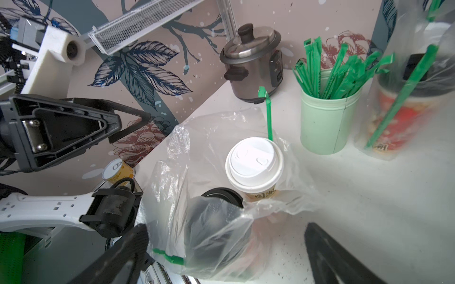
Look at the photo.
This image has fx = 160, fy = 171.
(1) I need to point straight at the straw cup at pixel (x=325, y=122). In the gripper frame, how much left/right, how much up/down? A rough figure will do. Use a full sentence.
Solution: In the gripper's own frame, pointing the fingers straight at the straw cup at pixel (x=325, y=122) calls for a shift of 20cm right and 3cm down.
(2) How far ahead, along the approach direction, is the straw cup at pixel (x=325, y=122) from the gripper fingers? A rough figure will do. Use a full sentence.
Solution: Counting only the direction the gripper points, the straw cup at pixel (x=325, y=122) is ahead of the jaw tips by 25cm.
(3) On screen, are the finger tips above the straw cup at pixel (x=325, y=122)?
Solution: No.
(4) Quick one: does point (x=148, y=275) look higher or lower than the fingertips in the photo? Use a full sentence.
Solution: Point (x=148, y=275) is lower in the photo.
